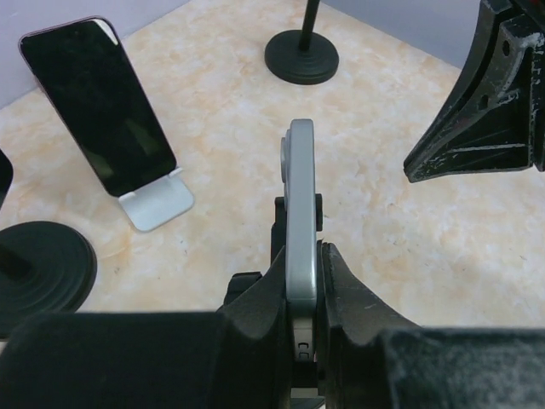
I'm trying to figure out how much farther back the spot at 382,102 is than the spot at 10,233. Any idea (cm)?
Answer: The gap is 14.7 centimetres.
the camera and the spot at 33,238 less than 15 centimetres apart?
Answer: No
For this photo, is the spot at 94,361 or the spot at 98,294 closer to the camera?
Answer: The spot at 94,361 is nearer the lens.
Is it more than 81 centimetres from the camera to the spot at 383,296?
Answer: No
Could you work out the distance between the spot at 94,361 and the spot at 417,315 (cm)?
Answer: It's about 38.1 centimetres.
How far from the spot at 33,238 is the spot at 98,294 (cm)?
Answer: roughly 8.4 centimetres
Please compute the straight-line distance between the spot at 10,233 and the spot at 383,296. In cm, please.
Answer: Best guess: 37.1 centimetres.
